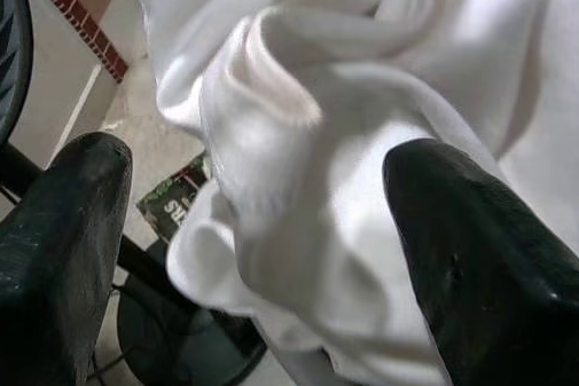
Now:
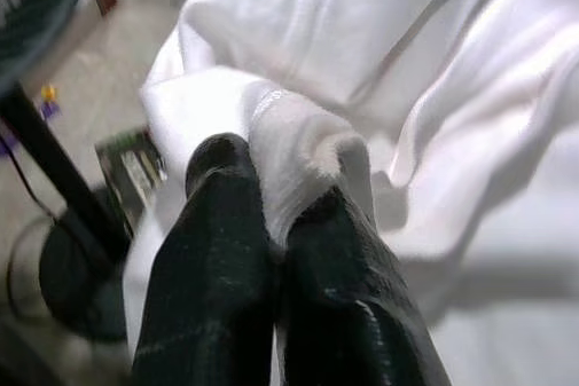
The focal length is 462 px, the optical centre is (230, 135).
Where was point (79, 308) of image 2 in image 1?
[167, 372]
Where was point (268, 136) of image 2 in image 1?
moved
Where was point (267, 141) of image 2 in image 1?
moved
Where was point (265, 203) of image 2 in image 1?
moved
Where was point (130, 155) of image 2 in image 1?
[172, 204]
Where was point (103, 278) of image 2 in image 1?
[182, 334]
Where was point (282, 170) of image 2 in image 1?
moved
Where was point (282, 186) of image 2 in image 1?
moved
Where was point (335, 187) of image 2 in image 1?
on the gripper
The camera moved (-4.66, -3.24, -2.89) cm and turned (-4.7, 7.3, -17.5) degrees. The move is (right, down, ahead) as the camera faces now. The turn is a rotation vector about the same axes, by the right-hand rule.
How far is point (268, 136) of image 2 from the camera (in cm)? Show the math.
Same point in image 1: it moved, so can't triangulate
Depth ≈ 7.6 cm
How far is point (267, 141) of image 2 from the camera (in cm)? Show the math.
Same point in image 1: it moved, so can't triangulate
Depth ≈ 7.5 cm
